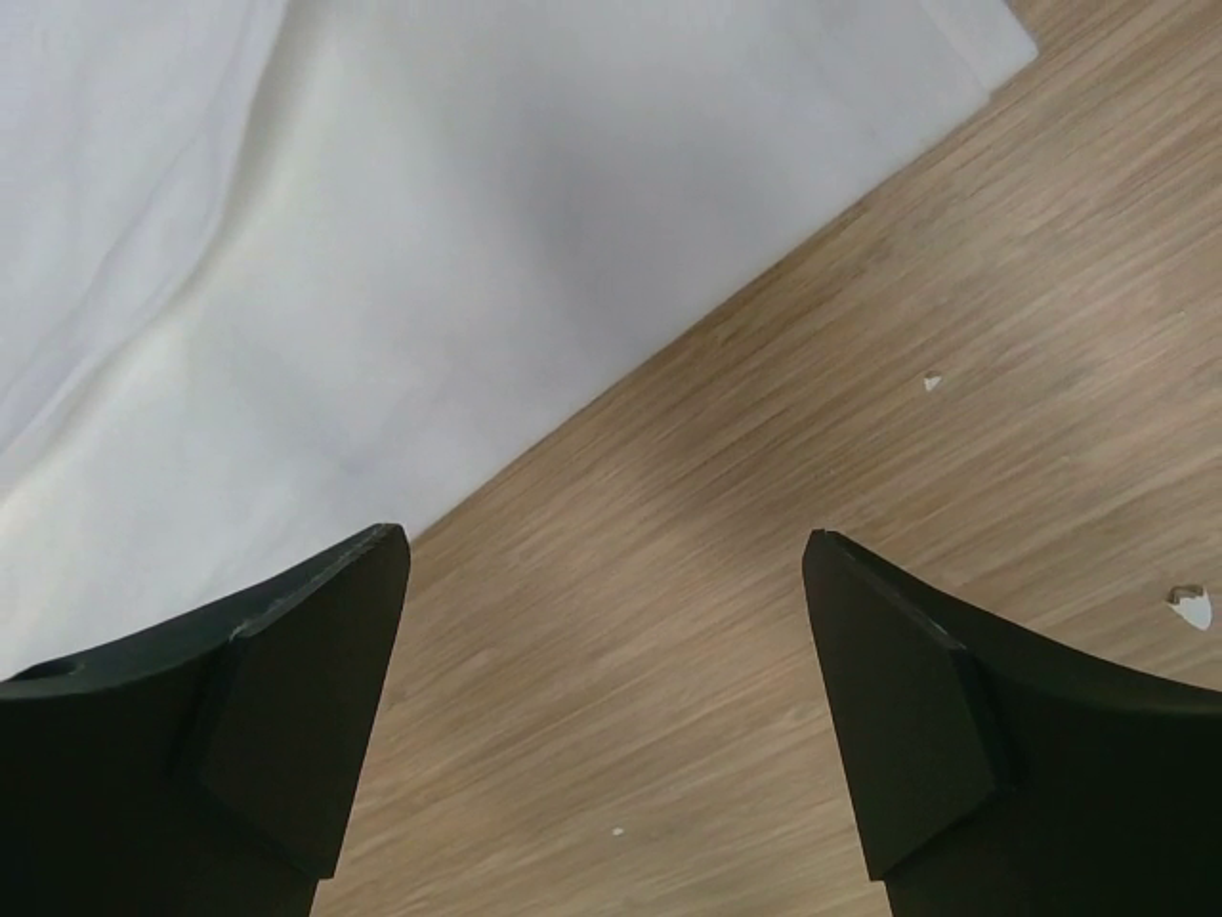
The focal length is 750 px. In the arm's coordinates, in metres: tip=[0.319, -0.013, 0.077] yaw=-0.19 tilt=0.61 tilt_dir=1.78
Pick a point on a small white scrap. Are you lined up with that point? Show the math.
Small white scrap: pixel (1190, 602)
Going straight down, the gripper lands at: (665, 451)
Gap right in the picture ≈ 0.138 m
Gap up in the picture ≈ -0.029 m
Picture right, in the arm's axes = (cos(yaw), sin(yaw)) = (cos(-0.19), sin(-0.19)) = (0.982, -0.189)
Picture up, in the arm's axes = (-sin(yaw), cos(yaw)) = (0.189, 0.982)
Move = gap right × picture right + gap up × picture up = 0.138 × (0.982, -0.189) + (-0.029) × (0.189, 0.982) = (0.130, -0.055) m
Goal = tip + move = (0.319, -0.013) + (0.130, -0.055) = (0.449, -0.068) m
Length of the move = √(0.130² + (-0.055)²) = 0.141 m
Lined up (within 0.02 m)? 0.141 ≥ 0.02, so no
